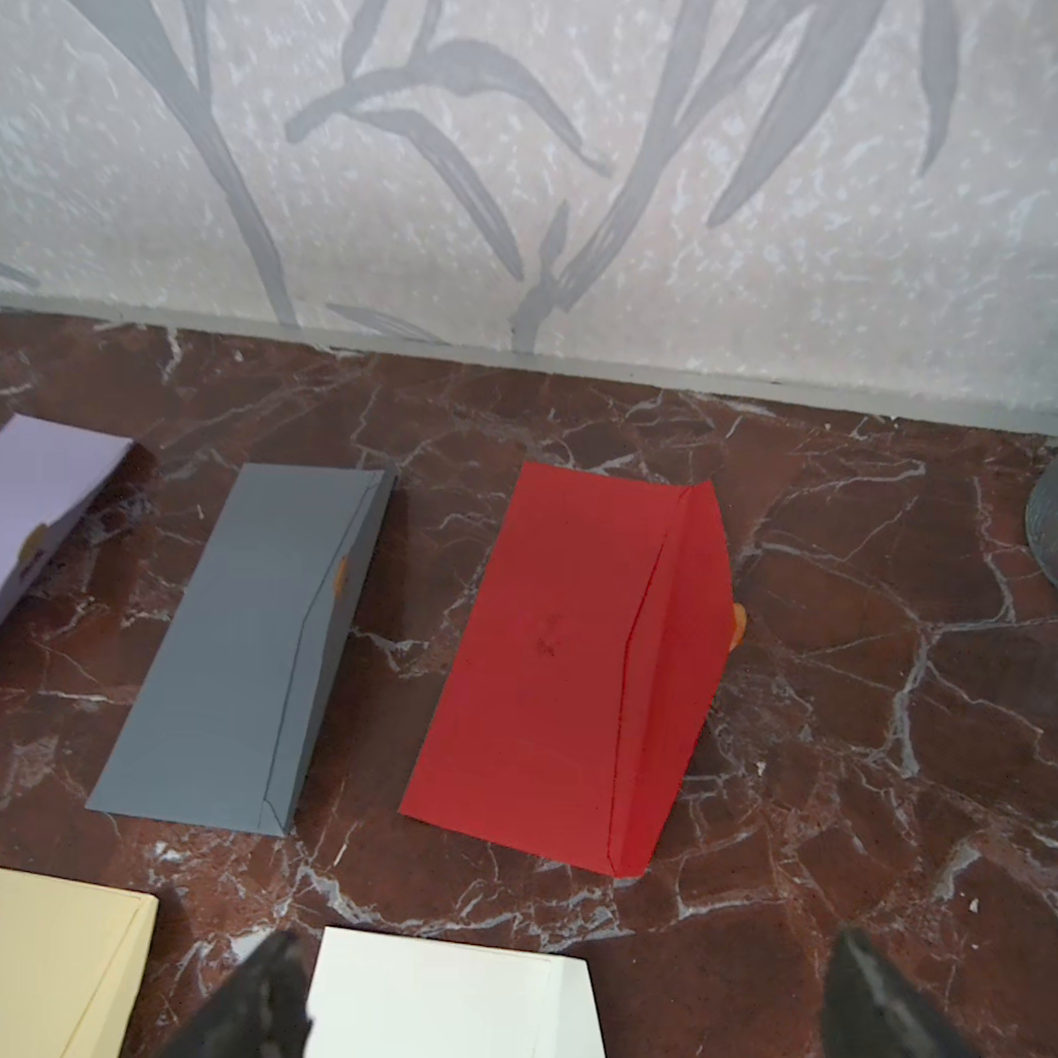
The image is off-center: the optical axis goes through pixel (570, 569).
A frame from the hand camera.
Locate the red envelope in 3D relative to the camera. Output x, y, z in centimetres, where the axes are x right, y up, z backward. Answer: 1.8, -4.2, -37.2
